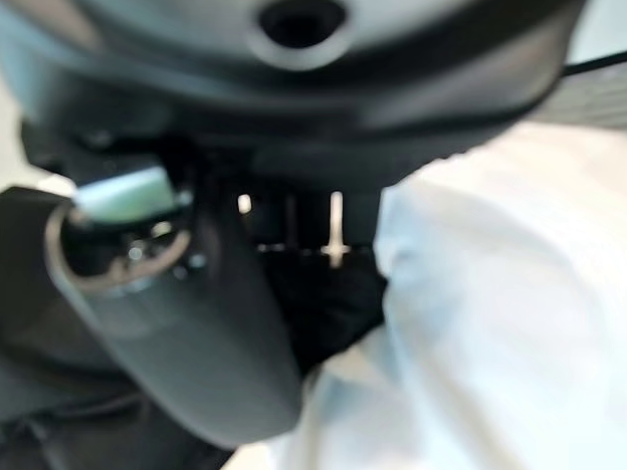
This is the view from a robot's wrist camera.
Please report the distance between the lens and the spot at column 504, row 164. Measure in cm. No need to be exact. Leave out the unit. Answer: 17
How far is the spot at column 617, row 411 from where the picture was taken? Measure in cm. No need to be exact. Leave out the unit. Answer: 10
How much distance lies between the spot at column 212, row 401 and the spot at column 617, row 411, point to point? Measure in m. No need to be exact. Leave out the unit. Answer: 0.13
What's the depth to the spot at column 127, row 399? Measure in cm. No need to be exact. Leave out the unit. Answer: 14
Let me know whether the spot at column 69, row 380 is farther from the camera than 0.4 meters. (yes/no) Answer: no
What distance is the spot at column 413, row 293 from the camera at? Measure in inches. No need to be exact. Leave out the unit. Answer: 5
